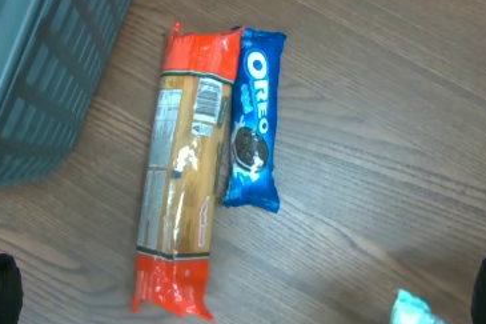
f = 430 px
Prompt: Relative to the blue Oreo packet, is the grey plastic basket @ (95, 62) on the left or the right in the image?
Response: left

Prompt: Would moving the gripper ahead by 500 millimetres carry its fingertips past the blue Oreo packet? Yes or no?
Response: yes

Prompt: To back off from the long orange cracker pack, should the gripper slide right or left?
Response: right

